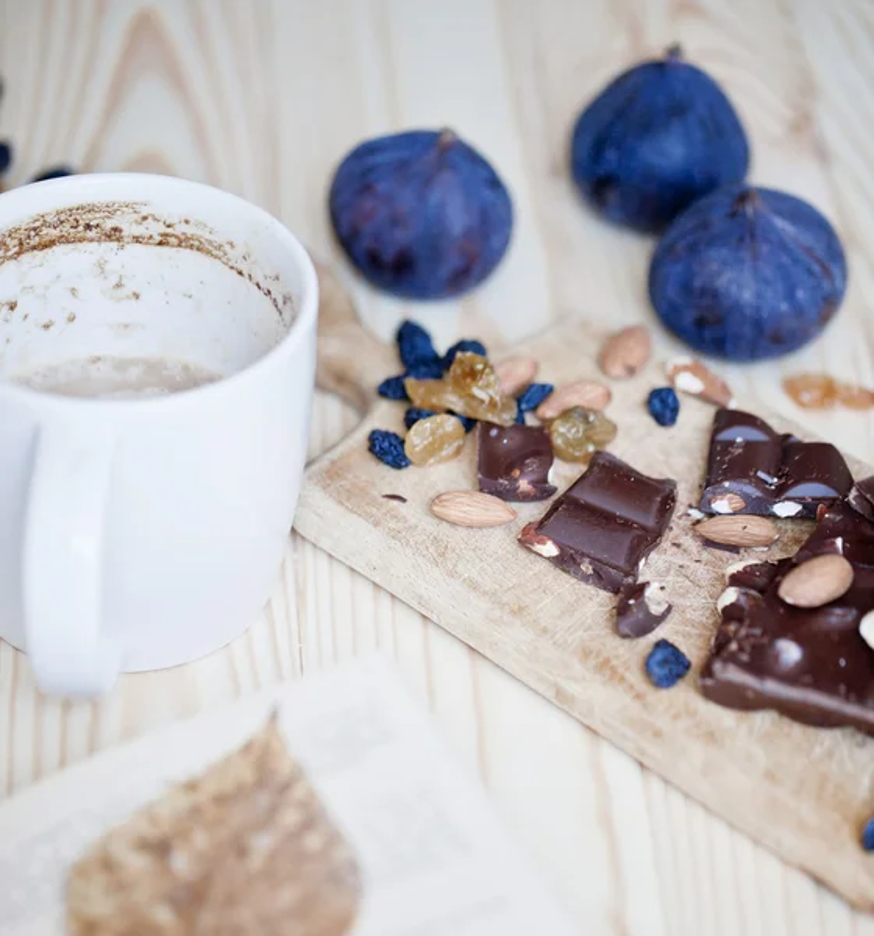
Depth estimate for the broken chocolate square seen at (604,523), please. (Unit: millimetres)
I'd estimate 462 millimetres.
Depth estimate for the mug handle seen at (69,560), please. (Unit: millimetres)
I'd estimate 380 millimetres.
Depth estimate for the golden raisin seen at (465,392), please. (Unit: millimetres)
I'd estimate 504 millimetres.
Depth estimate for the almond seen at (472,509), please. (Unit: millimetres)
I'd estimate 474 millimetres.
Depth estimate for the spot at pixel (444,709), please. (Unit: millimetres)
I'd estimate 448 millimetres.
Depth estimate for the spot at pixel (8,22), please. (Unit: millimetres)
I'd estimate 672 millimetres.
